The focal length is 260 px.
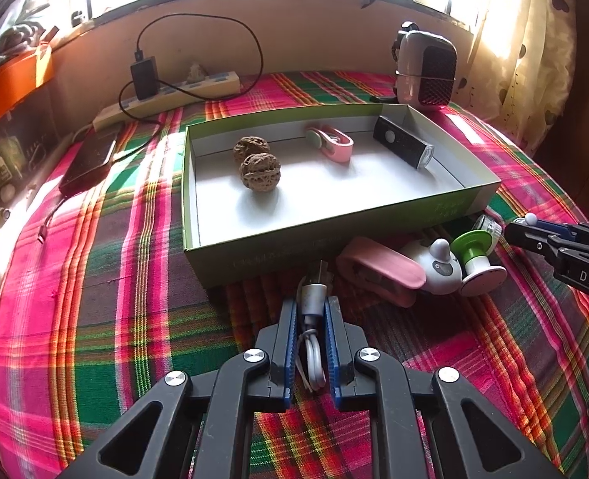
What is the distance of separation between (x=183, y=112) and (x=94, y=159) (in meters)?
0.15

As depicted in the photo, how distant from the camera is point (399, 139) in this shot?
0.729 ft

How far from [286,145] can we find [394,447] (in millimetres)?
239

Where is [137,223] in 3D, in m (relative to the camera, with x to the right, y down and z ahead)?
(-0.124, -0.012, 0.175)

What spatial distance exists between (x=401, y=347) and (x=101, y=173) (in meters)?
0.31

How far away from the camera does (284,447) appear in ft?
0.29

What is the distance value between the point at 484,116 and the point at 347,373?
2.772 ft

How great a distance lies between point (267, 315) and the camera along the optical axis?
131 mm

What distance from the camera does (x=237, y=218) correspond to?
17.4 cm

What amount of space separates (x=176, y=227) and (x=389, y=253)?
0.14 m

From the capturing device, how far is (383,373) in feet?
0.22

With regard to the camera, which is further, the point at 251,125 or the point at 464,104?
the point at 464,104

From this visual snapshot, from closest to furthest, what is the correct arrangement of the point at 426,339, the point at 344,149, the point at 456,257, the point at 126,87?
the point at 426,339 < the point at 456,257 < the point at 344,149 < the point at 126,87

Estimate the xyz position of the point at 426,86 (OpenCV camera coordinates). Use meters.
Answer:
(0.187, -0.222, 0.288)

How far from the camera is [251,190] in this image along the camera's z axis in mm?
187

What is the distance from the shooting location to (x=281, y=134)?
0.772 feet

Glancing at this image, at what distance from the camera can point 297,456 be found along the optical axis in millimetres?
84

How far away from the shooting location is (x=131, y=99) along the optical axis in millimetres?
327

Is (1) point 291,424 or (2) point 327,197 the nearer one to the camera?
(1) point 291,424

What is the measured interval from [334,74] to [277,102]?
23.4 centimetres

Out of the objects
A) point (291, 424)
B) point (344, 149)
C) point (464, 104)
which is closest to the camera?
point (291, 424)

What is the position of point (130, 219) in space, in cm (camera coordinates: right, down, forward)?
(-13.4, -1.6, 17.8)
